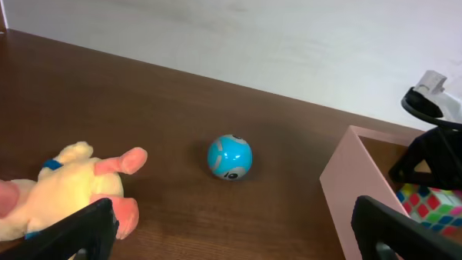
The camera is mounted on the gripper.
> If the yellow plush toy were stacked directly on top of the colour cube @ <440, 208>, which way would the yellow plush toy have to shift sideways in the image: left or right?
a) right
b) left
a)
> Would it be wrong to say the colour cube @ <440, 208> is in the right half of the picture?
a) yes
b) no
b)
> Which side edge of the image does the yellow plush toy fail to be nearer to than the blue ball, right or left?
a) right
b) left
a)
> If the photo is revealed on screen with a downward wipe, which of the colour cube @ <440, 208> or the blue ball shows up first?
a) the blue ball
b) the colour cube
a)
